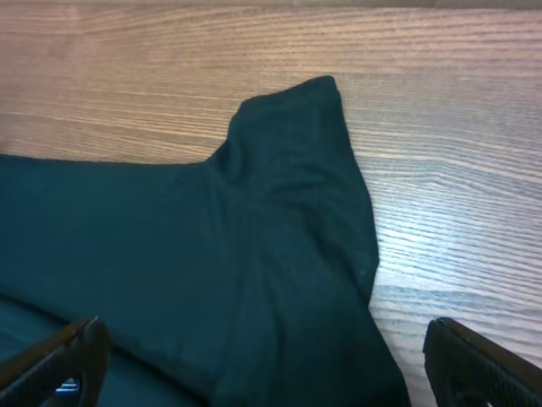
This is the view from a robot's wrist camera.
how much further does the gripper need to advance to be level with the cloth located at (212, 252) Looks like 0.219 m.
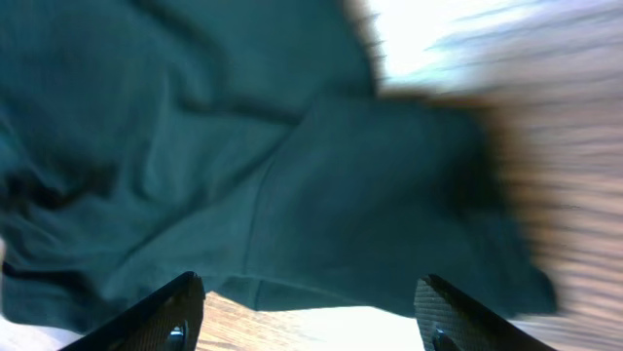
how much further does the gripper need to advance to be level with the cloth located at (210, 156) Looks like 0.115 m.
